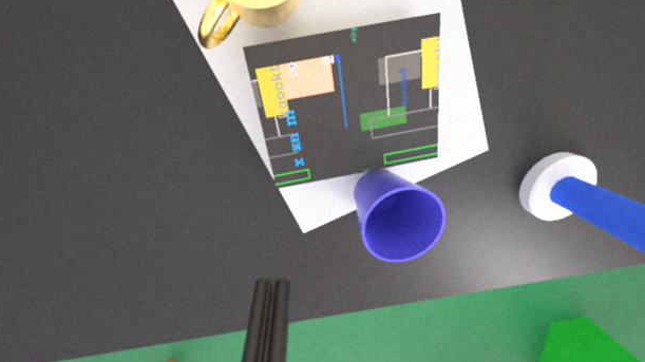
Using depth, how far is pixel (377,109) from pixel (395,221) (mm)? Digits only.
141
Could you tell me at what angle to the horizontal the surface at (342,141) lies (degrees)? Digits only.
0
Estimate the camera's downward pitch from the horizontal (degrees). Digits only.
68
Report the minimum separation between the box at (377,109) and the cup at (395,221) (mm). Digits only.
11
